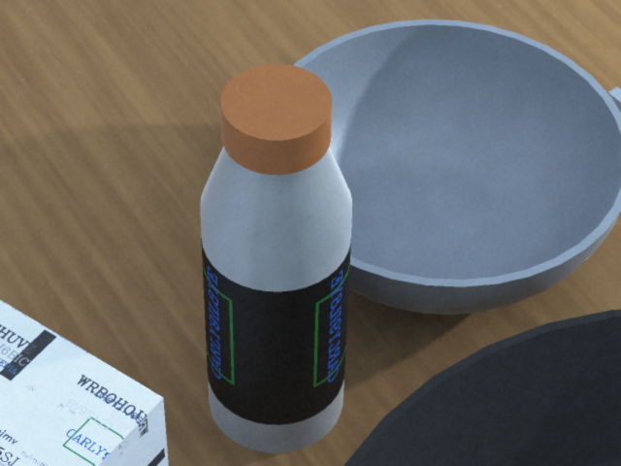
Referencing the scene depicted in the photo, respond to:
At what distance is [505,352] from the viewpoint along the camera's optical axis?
52.3 centimetres

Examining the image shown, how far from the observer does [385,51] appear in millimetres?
628

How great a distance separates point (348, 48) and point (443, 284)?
4.61 inches

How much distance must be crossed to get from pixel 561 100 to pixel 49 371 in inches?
9.02

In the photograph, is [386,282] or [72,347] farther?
[386,282]

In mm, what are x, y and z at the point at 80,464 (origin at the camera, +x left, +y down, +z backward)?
(61, 61, -458)

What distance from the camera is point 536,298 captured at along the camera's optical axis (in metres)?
0.59

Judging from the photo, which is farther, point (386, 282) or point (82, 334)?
point (82, 334)

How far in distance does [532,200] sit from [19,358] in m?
0.21

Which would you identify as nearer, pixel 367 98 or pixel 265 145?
pixel 265 145

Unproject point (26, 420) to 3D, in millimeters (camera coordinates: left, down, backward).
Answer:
(76, 50, -467)

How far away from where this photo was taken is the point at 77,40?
68.1 centimetres

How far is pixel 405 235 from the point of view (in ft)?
2.00

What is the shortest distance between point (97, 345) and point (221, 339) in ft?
0.24

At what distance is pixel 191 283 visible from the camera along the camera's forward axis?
0.60m

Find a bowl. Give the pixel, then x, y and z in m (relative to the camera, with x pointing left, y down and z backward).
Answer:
[468, 162], at (-0.057, -0.026, -0.633)

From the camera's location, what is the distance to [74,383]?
0.48 m

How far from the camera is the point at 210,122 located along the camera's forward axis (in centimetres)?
65.1
